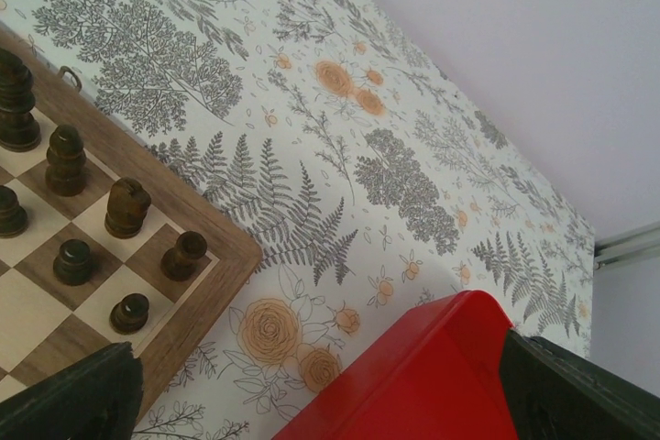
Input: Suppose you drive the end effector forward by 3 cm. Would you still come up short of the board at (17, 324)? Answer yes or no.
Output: yes
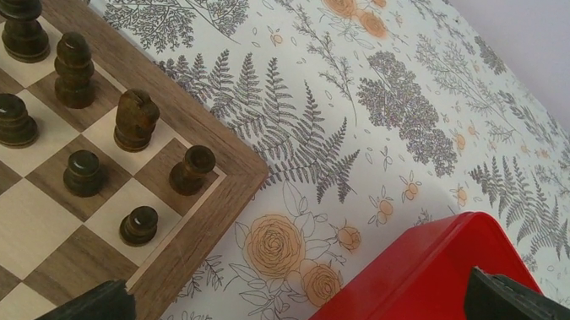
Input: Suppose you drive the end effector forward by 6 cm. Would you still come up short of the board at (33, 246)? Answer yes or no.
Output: no
